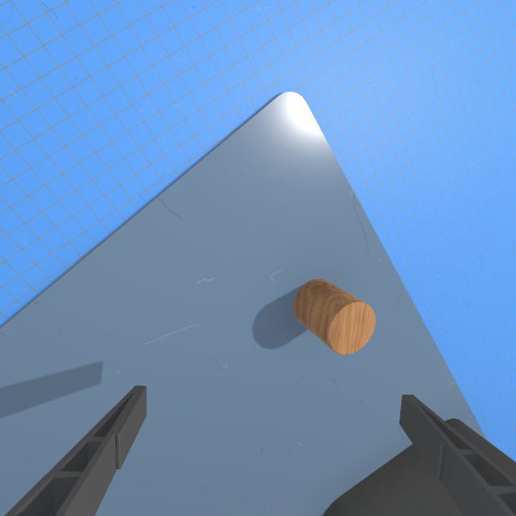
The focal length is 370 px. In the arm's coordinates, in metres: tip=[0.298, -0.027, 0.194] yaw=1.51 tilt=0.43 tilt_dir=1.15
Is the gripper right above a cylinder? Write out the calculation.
Cylinder: at (334, 316)
Going straight down, the gripper lands at: (196, 296)
Offset right in the picture ≈ 0.066 m
Offset up in the picture ≈ -0.005 m
Picture right, in the arm's axes = (cos(yaw), sin(yaw)) = (cos(1.51), sin(1.51)) = (0.061, 0.998)
Picture up, in the arm's axes = (-sin(yaw), cos(yaw)) = (-0.998, 0.061)
Move = offset right × picture right + offset up × picture up = 0.066 × (0.061, 0.998) + (-0.005) × (-0.998, 0.061) = (0.009, 0.066) m
New position = tip + move = (0.298, -0.027) + (0.009, 0.066) = (0.307, 0.039) m
Length of the move = √(0.009² + 0.066²) = 0.067 m
Lined up (within 0.02 m)? 0.067 ≥ 0.02, so no
